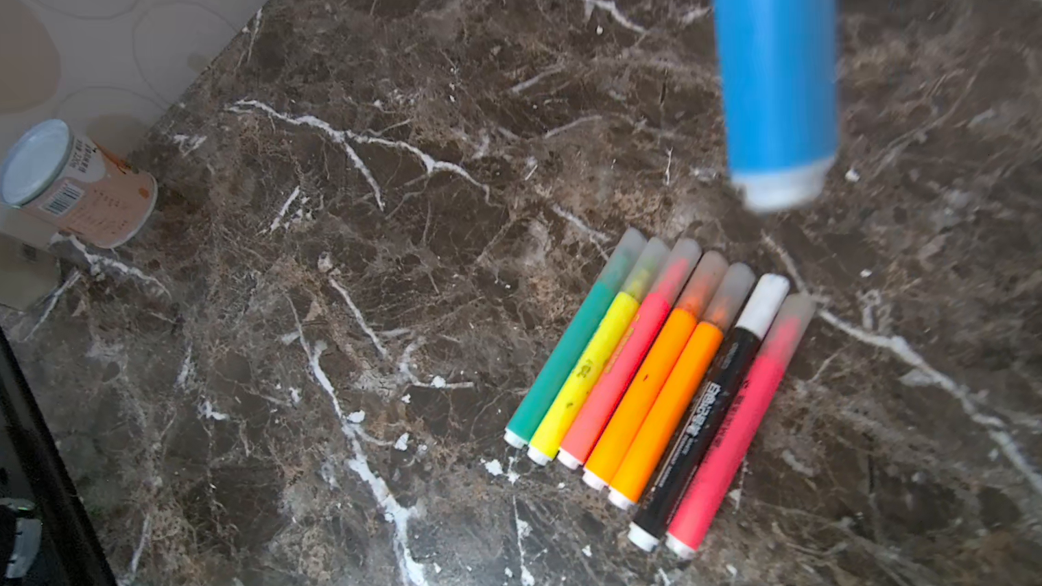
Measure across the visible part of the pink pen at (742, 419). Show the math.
Actual size: about 13.6 cm
Endpoints: (675, 554), (805, 294)
Apparent size = sqrt((805 - 675)^2 + (554 - 294)^2) = 291 px
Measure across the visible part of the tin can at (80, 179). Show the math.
Actual size: about 6.9 cm
Endpoints: (53, 224), (101, 147)
Apparent size = sqrt((101 - 53)^2 + (224 - 147)^2) = 91 px
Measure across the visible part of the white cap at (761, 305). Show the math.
Actual size: about 3.1 cm
Endpoints: (749, 330), (778, 274)
Apparent size = sqrt((778 - 749)^2 + (330 - 274)^2) = 63 px
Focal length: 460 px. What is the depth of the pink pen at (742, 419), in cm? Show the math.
Distance from the camera = focal length * actual size / apparent size = 460 * 13.6 / 291 = 21.5 cm
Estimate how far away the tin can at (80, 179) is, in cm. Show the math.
Distance from the camera = focal length * actual size / apparent size = 460 * 6.9 / 91 = 34.9 cm
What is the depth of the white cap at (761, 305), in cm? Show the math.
Distance from the camera = focal length * actual size / apparent size = 460 * 3.1 / 63 = 22.6 cm
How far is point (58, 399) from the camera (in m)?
0.37
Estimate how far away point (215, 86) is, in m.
0.44
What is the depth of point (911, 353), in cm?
22.5
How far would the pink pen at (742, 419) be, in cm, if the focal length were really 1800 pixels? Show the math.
Distance from the camera = focal length * actual size / apparent size = 1800 * 13.6 / 291 = 84.1 cm
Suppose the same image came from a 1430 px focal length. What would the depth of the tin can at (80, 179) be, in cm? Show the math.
Distance from the camera = focal length * actual size / apparent size = 1430 * 6.9 / 91 = 108.4 cm
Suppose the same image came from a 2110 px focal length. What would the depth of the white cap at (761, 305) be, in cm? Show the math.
Distance from the camera = focal length * actual size / apparent size = 2110 * 3.1 / 63 = 103.8 cm
